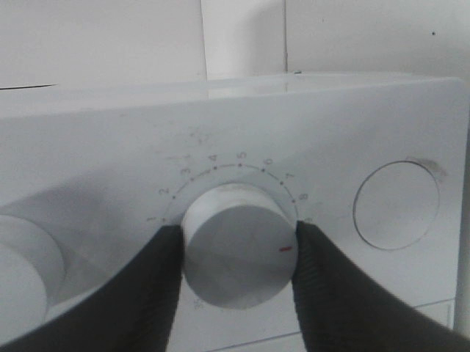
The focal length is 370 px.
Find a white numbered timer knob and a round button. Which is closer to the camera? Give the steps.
White numbered timer knob: pixel (235, 246), depth ≈ 10.9 cm
Round button: pixel (396, 205), depth ≈ 13.6 cm
Compare the depths: 10.9 < 13.6
Closer: white numbered timer knob
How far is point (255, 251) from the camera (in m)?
0.111
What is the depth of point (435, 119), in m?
0.132
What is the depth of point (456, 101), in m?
0.132
